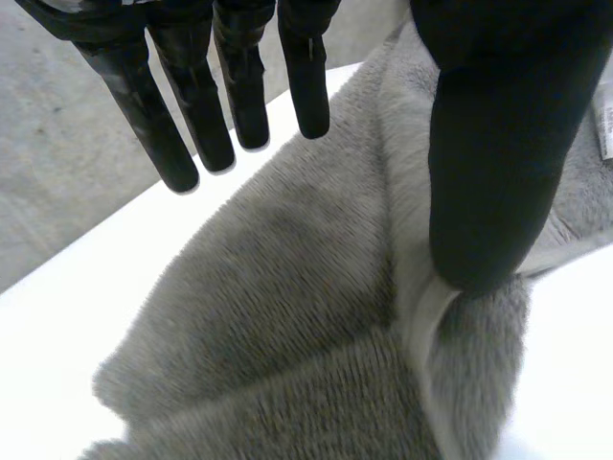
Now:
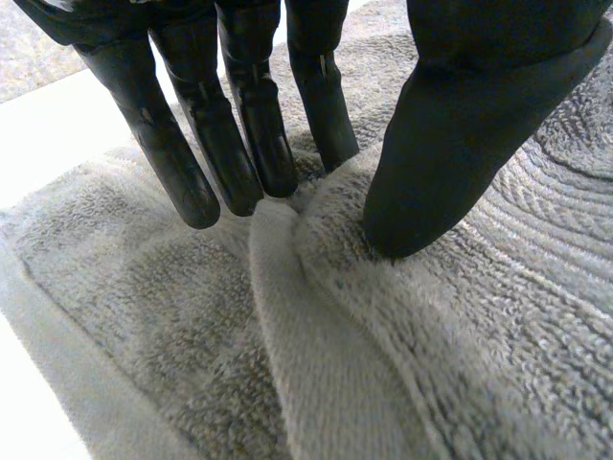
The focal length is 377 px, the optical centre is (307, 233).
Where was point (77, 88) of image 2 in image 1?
out of view
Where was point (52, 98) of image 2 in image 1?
out of view
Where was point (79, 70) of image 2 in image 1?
out of view
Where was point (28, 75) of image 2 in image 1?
out of view
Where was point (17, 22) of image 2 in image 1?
out of view
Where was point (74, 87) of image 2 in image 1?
out of view
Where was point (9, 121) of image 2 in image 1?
out of view
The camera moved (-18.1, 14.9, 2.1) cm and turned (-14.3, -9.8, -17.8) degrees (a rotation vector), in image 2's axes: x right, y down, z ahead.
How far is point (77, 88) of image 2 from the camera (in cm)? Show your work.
Match in image 1: out of view, so can't triangulate
Depth ≈ 46.5 cm
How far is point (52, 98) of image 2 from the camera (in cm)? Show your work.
Match in image 1: out of view, so can't triangulate
Depth ≈ 46.1 cm
